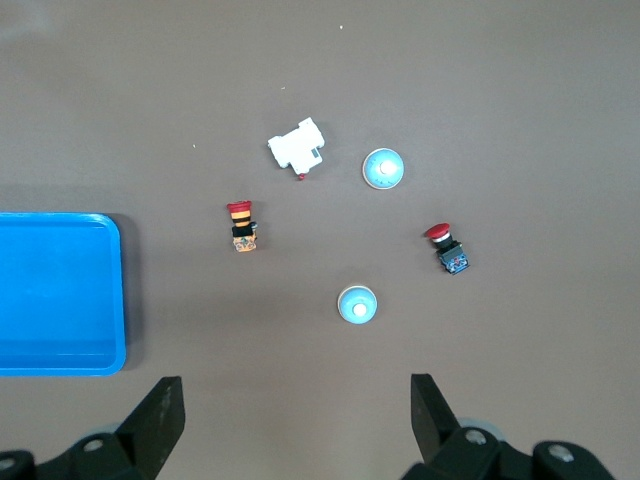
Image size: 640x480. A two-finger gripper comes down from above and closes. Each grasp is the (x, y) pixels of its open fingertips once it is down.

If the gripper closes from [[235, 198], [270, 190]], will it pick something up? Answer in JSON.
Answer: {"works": false, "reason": "finger_hits_object"}

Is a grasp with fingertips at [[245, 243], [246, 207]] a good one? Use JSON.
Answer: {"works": false, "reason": "too_narrow"}

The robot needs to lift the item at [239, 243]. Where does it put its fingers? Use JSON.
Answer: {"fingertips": [[228, 229], [263, 222]]}

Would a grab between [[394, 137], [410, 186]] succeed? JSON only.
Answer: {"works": false, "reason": "slips"}

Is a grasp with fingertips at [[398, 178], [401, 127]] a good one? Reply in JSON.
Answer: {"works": false, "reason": "finger_hits_object"}

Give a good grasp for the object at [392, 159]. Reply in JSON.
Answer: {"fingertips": [[373, 145], [389, 193]]}

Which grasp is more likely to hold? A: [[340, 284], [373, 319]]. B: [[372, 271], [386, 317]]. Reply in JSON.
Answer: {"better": "A", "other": "slips"}

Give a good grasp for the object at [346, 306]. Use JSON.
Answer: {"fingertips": [[333, 311], [379, 294]]}

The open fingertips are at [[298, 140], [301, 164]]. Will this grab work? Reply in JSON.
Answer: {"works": false, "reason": "too_narrow"}

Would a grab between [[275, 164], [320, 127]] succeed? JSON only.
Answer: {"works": true}

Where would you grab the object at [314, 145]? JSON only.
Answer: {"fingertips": [[273, 162], [327, 142]]}

